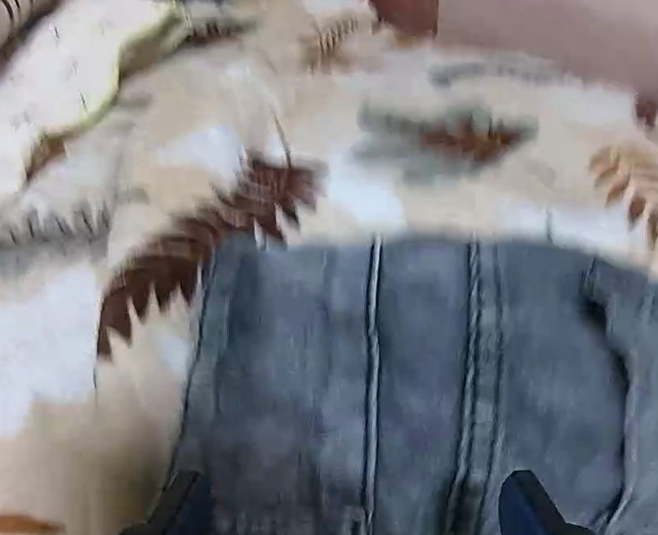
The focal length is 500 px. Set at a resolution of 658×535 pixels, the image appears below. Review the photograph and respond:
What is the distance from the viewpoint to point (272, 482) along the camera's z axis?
0.146 meters

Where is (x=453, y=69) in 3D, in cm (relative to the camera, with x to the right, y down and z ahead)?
(12.9, -21.7, 50.0)

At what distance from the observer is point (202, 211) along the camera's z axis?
0.256m

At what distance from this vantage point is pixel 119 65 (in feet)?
1.398

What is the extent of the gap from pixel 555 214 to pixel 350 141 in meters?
0.155

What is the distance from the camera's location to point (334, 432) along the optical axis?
152 millimetres

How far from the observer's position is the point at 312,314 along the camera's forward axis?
0.586 ft

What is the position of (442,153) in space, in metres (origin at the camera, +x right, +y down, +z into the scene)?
(0.082, -0.086, 0.358)

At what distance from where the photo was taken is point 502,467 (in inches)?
5.52

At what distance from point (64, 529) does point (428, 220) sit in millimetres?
248

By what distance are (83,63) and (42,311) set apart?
0.291 m

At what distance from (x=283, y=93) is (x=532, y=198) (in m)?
0.206

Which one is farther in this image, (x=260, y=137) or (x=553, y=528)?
(x=260, y=137)

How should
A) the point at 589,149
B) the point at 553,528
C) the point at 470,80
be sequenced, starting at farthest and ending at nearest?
1. the point at 470,80
2. the point at 589,149
3. the point at 553,528

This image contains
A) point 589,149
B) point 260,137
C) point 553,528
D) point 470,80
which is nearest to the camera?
point 553,528

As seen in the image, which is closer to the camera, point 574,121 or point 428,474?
point 428,474

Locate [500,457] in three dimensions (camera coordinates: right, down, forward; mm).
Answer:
(54, 58, 142)

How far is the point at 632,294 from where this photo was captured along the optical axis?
191 millimetres

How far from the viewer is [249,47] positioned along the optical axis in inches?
19.94

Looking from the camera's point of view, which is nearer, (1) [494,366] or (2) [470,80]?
(1) [494,366]

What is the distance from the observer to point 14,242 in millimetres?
277

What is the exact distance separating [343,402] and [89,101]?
0.379 metres

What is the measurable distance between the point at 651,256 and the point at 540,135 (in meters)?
0.157
